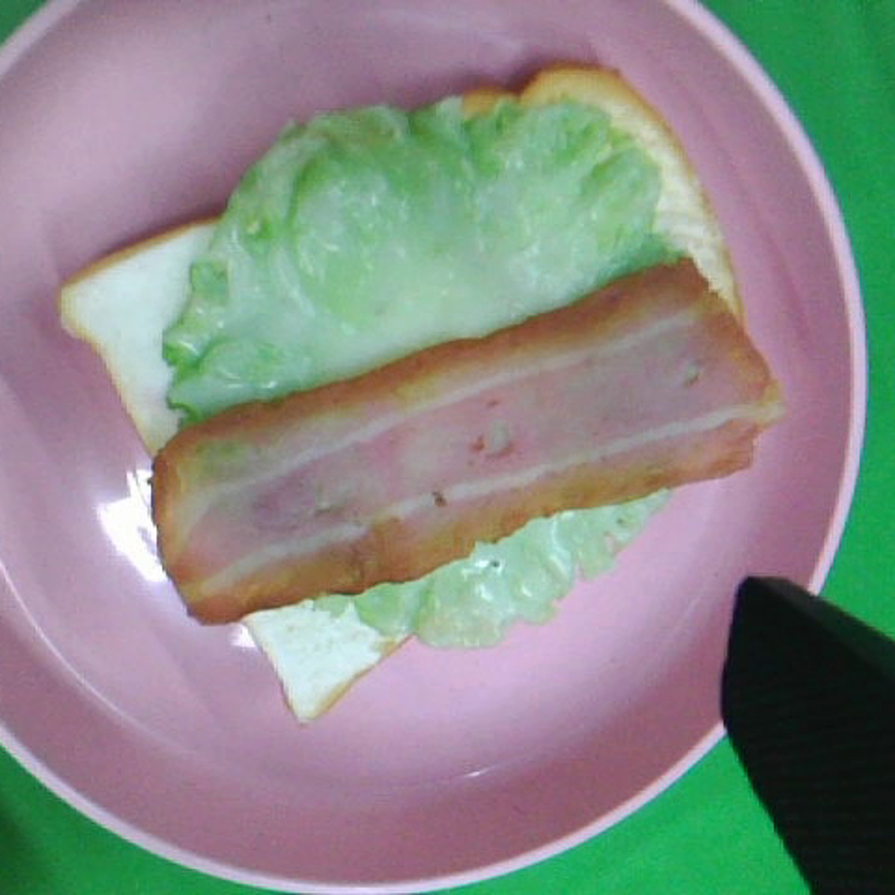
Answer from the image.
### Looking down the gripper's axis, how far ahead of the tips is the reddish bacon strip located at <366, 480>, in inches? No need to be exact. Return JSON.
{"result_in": 3}

